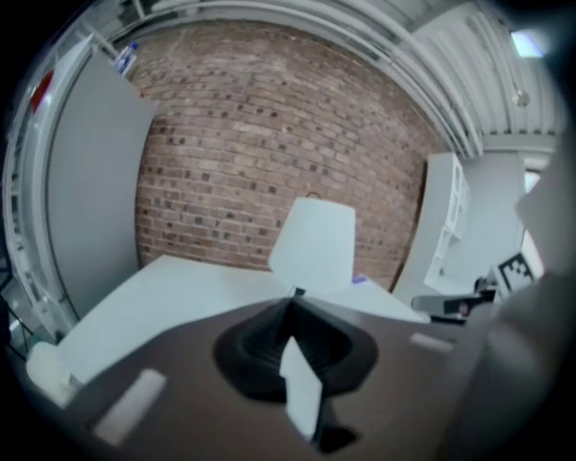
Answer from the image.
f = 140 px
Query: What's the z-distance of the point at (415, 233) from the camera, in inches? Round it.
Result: I'd estimate 41 in.
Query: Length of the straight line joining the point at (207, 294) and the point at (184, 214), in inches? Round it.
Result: It's about 19 in.
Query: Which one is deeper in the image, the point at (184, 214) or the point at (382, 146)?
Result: The point at (382, 146) is farther.
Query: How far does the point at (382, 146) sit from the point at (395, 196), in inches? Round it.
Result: It's about 16 in.
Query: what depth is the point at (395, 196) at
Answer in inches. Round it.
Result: I'd say 35 in.
